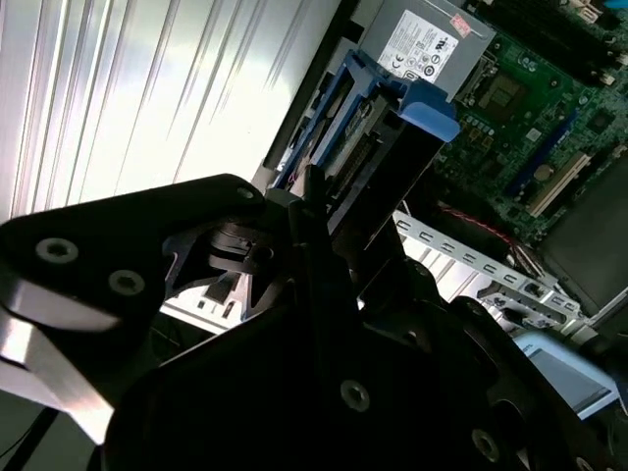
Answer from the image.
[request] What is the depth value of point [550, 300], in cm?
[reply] approximately 34.3 cm
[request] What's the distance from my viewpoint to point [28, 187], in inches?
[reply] approximately 19.8 in
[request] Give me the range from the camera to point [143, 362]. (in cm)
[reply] approximately 6.9 cm
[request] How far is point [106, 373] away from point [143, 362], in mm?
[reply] approximately 6 mm
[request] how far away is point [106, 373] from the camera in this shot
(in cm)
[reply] approximately 6.5 cm
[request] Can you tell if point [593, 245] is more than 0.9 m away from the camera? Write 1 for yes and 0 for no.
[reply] 0
